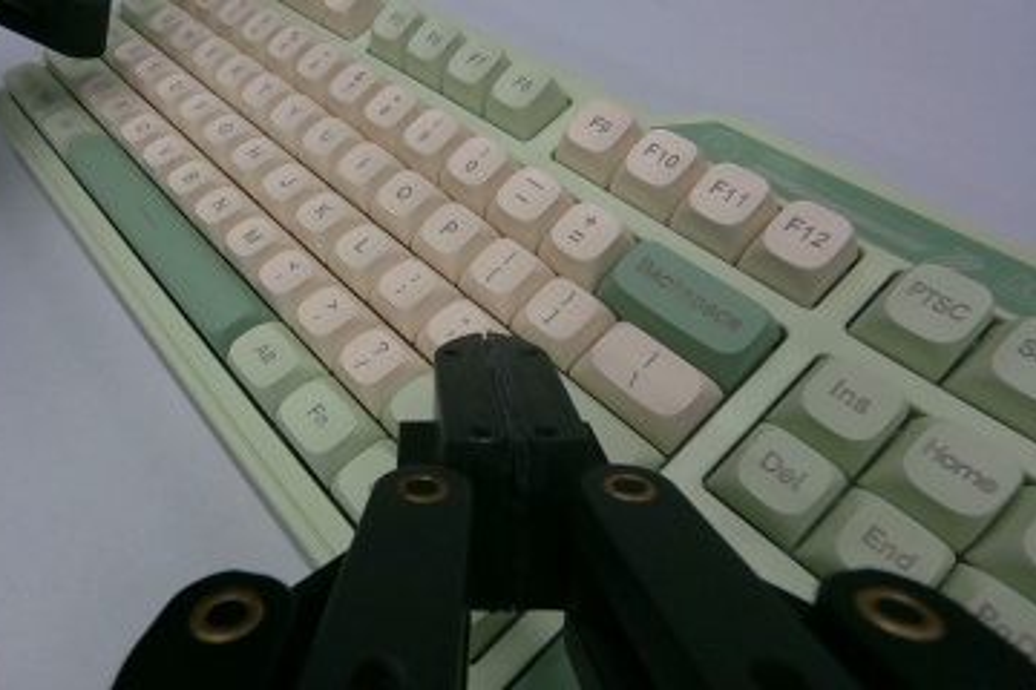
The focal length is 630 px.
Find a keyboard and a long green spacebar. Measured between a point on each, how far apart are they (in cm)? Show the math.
Keyboard: at (349, 191), depth ≈ 17.9 cm
Long green spacebar: at (223, 306), depth ≈ 16.5 cm
Offset across the image ≈ 4.6 cm
Depth offset = 17.9 - 16.5 = 1.4 cm
Straight-line distance = sqrt(offset across the image^2 + depth offset^2) = sqrt(4.6^2 + 1.4^2) = 4.8 cm
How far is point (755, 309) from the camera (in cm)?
12.9
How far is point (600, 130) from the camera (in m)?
0.160
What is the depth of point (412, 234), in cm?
16.7
